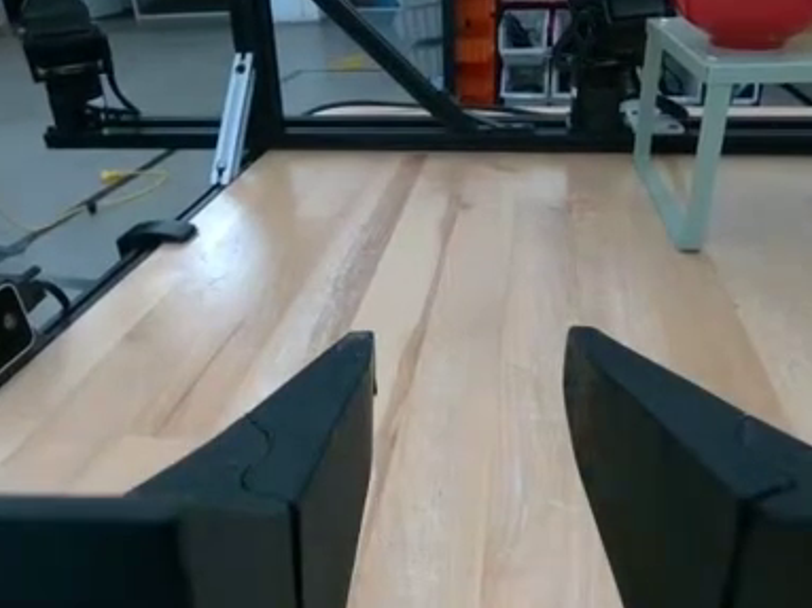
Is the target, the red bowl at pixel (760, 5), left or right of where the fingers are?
right

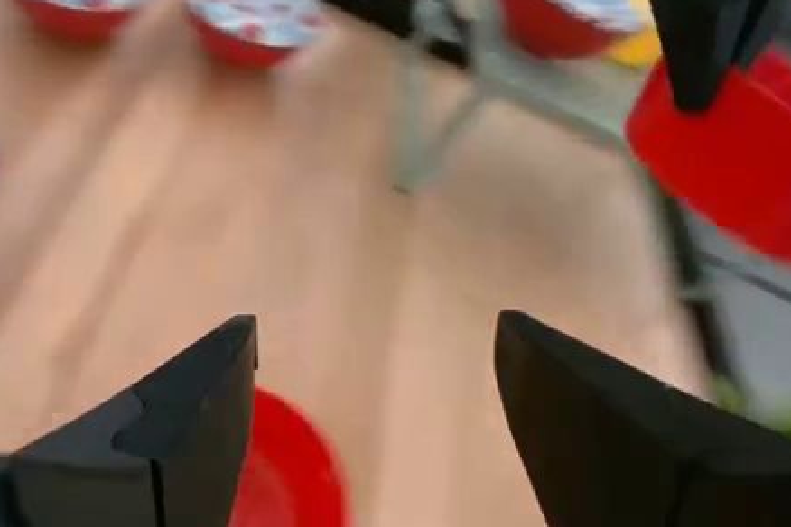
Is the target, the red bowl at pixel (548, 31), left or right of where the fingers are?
right

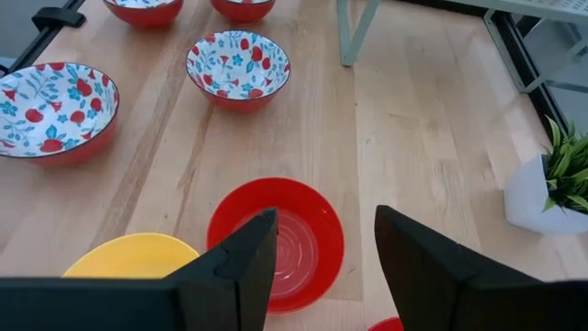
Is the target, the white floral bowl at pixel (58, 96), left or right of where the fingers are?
left

